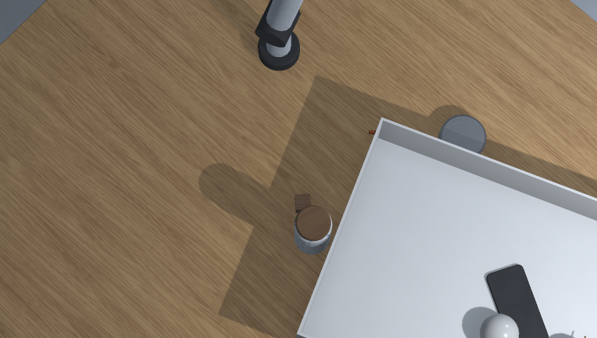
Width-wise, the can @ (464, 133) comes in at 0.08 m.
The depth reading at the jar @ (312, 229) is 1.83 m.
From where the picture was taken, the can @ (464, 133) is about 1.99 m away.
